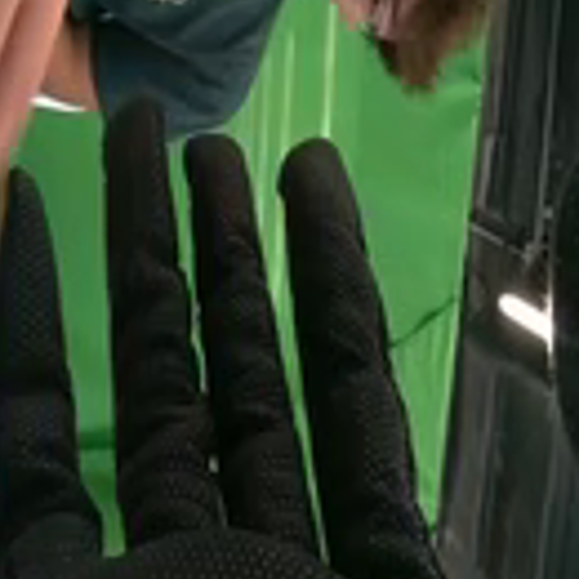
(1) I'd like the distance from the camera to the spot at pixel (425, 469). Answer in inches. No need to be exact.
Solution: 67 inches
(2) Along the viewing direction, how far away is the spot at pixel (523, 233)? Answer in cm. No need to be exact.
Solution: 268 centimeters
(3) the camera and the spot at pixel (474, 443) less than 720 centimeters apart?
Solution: Yes
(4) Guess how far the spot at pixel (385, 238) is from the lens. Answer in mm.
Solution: 1558 millimeters
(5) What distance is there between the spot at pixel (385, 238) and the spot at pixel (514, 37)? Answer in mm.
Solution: 1599 millimeters
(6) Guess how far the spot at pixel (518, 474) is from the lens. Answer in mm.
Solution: 2667 millimeters
